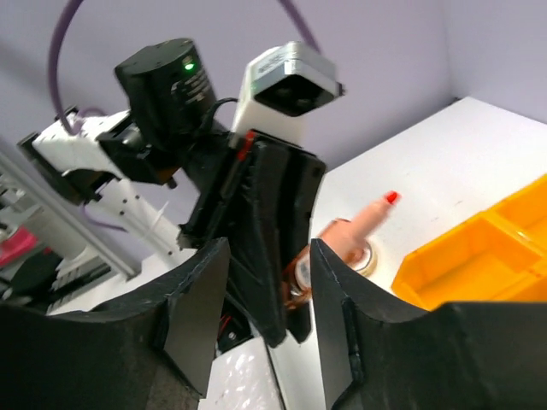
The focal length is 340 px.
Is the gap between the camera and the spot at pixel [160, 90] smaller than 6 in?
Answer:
no
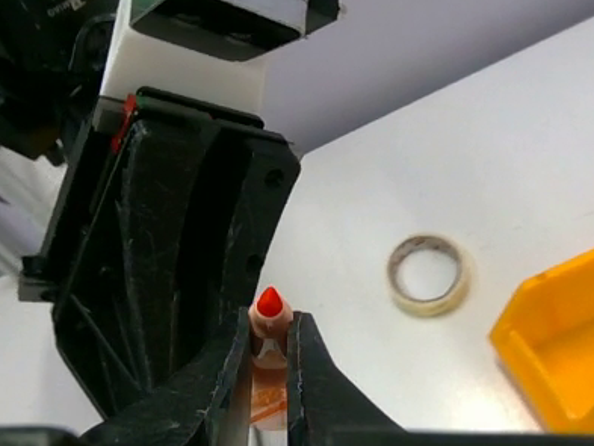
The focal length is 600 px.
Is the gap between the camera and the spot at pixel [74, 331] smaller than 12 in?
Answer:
yes
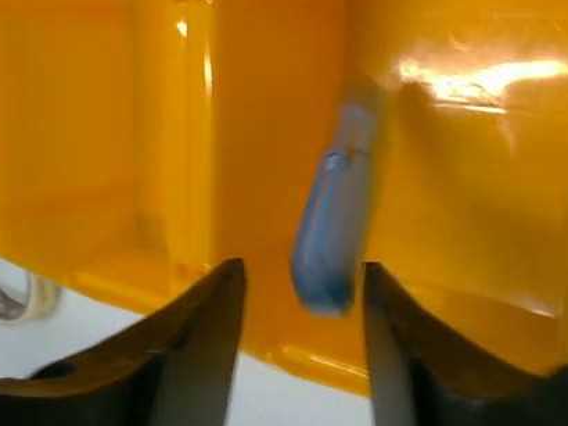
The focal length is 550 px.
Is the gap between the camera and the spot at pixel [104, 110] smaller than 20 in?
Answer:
yes
